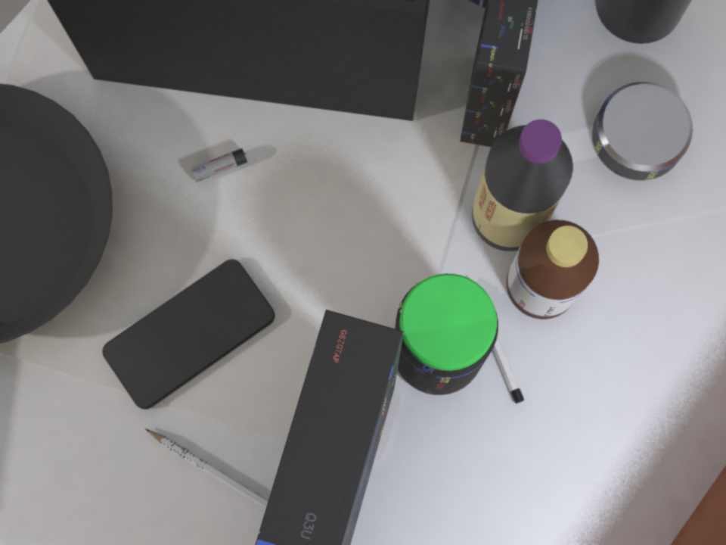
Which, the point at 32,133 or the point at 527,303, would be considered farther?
the point at 32,133

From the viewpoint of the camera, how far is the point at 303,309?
3.330 feet

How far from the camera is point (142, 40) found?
3.159 feet

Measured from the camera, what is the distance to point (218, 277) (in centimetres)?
101.4

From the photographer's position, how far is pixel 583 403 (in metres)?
0.997

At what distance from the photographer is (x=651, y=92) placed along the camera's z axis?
1.026 m

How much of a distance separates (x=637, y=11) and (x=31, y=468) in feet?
2.182

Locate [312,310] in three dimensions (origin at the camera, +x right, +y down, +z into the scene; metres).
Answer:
(-0.045, 0.034, 1.015)

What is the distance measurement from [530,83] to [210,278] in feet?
1.138

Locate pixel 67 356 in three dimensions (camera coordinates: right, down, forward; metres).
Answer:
(-0.260, 0.073, 1.007)

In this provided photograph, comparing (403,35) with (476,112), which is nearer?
(403,35)

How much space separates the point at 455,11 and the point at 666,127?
226 millimetres

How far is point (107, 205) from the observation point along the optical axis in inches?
39.23

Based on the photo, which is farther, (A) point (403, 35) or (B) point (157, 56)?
(B) point (157, 56)

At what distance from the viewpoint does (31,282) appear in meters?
1.018

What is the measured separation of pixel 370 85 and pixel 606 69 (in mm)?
237

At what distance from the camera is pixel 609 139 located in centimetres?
101.6

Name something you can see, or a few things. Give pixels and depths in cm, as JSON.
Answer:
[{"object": "bottle", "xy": [552, 269], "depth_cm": 90.4}, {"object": "can", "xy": [642, 131], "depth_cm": 101.7}]
